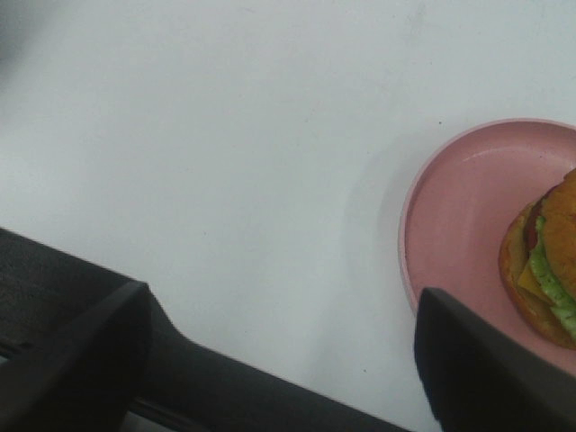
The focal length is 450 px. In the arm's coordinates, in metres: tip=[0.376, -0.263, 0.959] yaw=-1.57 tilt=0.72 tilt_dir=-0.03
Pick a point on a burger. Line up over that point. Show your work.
Burger: pixel (551, 263)
Where the gripper would land: (273, 347)
Gap right in the image ≈ 0.162 m
Gap up in the image ≈ 0.045 m
Image right, in the arm's axes = (cos(yaw), sin(yaw)) = (cos(-1.57), sin(-1.57)) = (0.001, -1.000)
Image up, in the arm's axes = (-sin(yaw), cos(yaw)) = (1.000, 0.001)
Move = gap right × image right + gap up × image up = 0.162 × (0.001, -1.000) + 0.045 × (1.000, 0.001) = (0.045, -0.162) m
New position = tip + move = (0.376, -0.263) + (0.045, -0.162) = (0.421, -0.425) m
Length of the move = √(0.045² + (-0.162)²) = 0.168 m
Lined up to begin with (within 0.02 m)? 0.168 ≥ 0.02, so no
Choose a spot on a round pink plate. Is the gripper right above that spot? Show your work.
Round pink plate: pixel (450, 207)
Where the gripper would land: (273, 347)
Gap right in the image ≈ 0.132 m
Gap up in the image ≈ 0.100 m
Image right, in the arm's axes = (cos(yaw), sin(yaw)) = (cos(-1.57), sin(-1.57)) = (0.001, -1.000)
Image up, in the arm's axes = (-sin(yaw), cos(yaw)) = (1.000, 0.001)
Move = gap right × image right + gap up × image up = 0.132 × (0.001, -1.000) + 0.100 × (1.000, 0.001) = (0.100, -0.132) m
New position = tip + move = (0.376, -0.263) + (0.100, -0.132) = (0.476, -0.395) m
Length of the move = √(0.100² + (-0.132)²) = 0.166 m
Lined up (within 0.02 m)? 0.166 ≥ 0.02, so no
